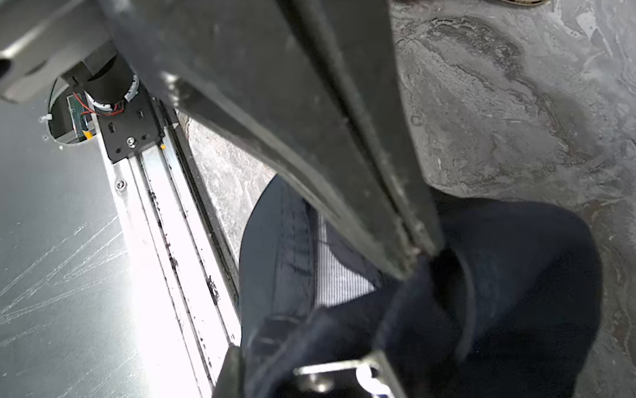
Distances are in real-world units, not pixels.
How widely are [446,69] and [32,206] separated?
0.526 metres

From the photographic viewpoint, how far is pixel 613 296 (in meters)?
0.417

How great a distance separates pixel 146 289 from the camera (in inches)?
16.41

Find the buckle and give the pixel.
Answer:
[342,369]

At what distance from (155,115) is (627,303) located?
20.12 inches

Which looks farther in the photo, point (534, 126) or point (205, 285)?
point (534, 126)

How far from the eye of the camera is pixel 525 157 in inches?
18.04

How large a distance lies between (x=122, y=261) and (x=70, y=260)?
0.064 meters

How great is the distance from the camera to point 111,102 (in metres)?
0.462

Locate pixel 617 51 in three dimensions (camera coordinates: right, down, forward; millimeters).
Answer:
(334, -160, 496)

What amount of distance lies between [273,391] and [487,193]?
0.408 m

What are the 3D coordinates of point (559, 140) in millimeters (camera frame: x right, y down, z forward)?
(249, -62, 463)

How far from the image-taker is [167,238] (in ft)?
1.431

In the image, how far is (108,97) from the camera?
45.6cm

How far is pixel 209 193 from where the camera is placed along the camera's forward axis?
45.1 cm

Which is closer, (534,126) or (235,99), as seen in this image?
(235,99)

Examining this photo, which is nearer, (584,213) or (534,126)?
(584,213)

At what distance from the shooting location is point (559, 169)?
0.453 metres
